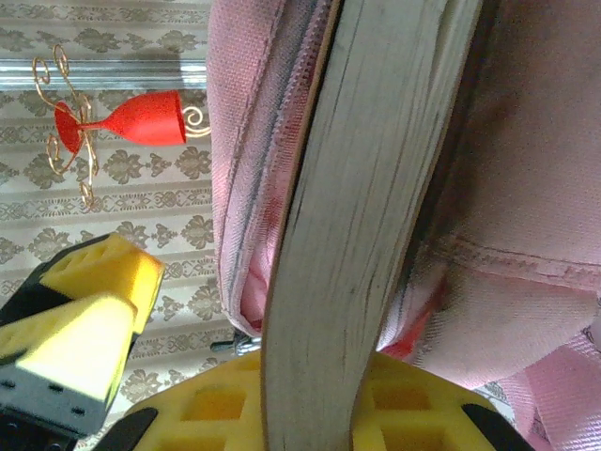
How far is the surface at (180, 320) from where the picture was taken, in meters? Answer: about 0.709 metres
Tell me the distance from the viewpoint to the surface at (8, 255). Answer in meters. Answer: about 0.654 metres
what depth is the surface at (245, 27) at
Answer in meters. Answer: about 0.080 metres
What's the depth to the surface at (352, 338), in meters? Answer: about 0.058 metres
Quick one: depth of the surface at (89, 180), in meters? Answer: about 0.691 metres
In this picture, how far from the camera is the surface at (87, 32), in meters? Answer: about 0.607 metres
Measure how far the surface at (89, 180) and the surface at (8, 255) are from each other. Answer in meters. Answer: about 0.190 metres
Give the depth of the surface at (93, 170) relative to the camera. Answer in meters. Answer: about 0.697 metres
